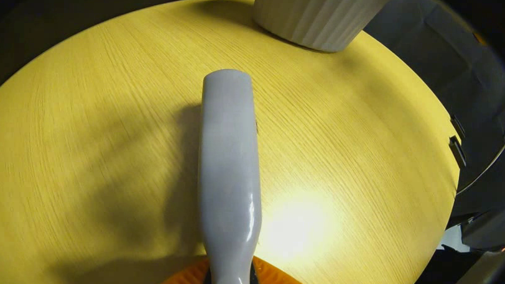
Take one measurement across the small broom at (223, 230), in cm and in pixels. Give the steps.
Real span ≈ 3.2 cm
Opposite edges: (202, 231), (259, 229)
Span in pixels = √((259 − 202)² + (231 − 229)²) = 57 px
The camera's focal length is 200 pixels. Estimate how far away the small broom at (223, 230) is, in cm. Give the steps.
Distance from the camera = focal length × real span / span in pixels = 200 × 3.2 / 57 = 11.2 cm
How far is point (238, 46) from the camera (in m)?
0.241
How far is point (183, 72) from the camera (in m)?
0.208
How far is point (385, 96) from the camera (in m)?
0.270
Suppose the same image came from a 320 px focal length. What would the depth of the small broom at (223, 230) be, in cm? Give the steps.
Distance from the camera = focal length × real span / span in pixels = 320 × 3.2 / 57 = 18.0 cm
